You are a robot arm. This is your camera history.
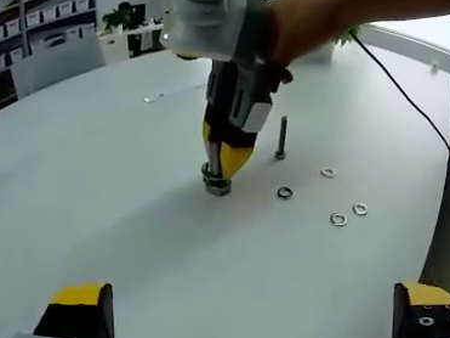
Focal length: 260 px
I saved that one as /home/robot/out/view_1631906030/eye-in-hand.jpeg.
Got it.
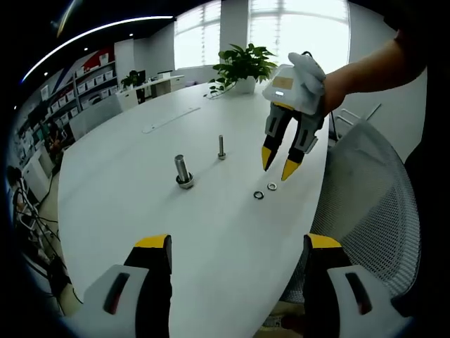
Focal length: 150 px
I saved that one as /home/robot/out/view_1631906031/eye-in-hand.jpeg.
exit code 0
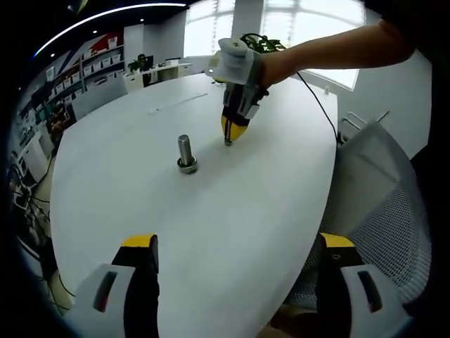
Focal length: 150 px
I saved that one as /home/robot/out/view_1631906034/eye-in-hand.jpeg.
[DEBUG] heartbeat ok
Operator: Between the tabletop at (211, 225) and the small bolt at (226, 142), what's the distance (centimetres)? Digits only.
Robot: 18.9
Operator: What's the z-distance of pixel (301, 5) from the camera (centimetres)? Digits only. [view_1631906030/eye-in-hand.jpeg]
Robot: 17.4
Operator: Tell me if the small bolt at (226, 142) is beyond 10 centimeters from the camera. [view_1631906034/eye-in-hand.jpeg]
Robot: yep
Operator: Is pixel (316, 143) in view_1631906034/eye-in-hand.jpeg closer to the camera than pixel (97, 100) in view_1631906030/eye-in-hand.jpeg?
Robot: yep
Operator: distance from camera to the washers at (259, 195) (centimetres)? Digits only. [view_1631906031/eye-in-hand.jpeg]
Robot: 27.1
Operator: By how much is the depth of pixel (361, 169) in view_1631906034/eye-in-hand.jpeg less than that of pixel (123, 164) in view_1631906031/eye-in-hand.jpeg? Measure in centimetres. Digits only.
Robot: 10.0
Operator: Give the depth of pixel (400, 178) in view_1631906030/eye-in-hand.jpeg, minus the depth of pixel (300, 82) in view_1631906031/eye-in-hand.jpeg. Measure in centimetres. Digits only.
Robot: 18.1
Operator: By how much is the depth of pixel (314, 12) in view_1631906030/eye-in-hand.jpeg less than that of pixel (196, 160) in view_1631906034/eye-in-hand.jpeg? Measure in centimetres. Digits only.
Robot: 8.9
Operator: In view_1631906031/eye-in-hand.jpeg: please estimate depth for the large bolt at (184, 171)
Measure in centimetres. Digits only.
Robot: 26.1
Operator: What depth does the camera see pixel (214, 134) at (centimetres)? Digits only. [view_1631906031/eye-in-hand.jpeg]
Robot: 44.6
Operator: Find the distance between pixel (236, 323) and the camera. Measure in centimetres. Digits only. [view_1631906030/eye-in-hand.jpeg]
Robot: 17.6
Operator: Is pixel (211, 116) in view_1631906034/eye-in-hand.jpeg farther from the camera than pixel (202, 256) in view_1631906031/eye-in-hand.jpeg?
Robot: yep
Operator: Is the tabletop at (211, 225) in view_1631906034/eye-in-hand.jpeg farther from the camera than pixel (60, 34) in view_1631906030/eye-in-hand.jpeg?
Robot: nope
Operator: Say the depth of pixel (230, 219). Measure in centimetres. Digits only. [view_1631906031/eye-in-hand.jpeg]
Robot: 23.4
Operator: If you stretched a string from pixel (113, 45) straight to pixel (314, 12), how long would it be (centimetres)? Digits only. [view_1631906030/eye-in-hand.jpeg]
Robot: 262.1
